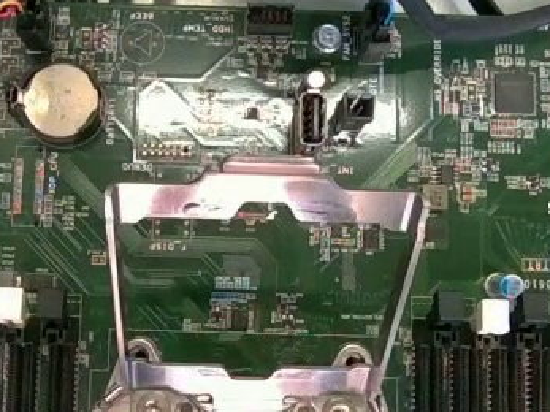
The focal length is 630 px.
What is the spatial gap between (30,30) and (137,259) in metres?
0.06

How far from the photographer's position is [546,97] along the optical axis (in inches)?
7.22

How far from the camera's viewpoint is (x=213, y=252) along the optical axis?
165mm

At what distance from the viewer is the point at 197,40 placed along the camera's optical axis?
17.5 cm

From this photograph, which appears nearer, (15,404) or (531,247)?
(15,404)

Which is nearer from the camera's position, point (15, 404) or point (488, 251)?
point (15, 404)

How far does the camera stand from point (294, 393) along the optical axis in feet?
0.51

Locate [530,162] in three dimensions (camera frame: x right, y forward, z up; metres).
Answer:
(0.069, 0.179, 0.011)

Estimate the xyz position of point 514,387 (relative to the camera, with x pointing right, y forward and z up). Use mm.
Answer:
(60, 163, -46)

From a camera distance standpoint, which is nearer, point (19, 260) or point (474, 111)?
point (19, 260)

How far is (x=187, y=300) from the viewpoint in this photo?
0.16 m

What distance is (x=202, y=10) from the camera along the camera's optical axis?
0.18 meters

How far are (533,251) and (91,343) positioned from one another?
4.71 inches

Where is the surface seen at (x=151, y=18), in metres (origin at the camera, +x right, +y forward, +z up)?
(-0.034, 0.175, 0.051)

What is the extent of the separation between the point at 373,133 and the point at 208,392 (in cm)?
8.1

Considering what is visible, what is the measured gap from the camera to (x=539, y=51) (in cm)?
18.6

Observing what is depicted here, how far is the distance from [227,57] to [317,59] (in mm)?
25

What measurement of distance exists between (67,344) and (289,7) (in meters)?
0.11

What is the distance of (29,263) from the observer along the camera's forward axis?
15.9cm

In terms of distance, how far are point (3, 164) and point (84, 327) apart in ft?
0.16

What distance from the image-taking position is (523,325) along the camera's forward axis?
15.4cm
